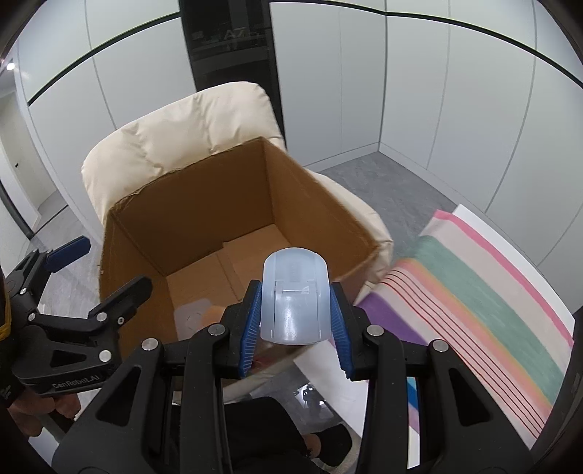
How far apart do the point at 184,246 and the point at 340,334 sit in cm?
39.8

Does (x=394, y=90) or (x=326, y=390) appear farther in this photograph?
(x=394, y=90)

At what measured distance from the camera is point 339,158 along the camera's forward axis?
1.377m

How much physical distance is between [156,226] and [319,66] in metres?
1.037

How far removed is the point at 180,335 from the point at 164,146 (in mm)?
409

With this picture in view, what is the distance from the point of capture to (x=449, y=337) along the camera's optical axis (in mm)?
266

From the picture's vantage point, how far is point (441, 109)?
882mm

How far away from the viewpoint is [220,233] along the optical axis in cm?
44.1

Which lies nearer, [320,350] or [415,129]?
[320,350]

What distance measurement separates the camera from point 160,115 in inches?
16.39

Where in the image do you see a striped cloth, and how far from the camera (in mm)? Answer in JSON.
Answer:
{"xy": [474, 292], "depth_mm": 307}

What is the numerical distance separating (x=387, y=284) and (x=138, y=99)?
1005mm

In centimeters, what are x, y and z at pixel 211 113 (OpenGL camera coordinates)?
(-19.5, 28.0, -46.8)

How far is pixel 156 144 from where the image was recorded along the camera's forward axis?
42.7cm

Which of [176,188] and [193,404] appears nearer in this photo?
[193,404]

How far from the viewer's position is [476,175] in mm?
871

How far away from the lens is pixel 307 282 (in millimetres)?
116

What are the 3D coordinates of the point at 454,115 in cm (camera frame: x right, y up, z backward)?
(84.6, 59.3, -83.1)
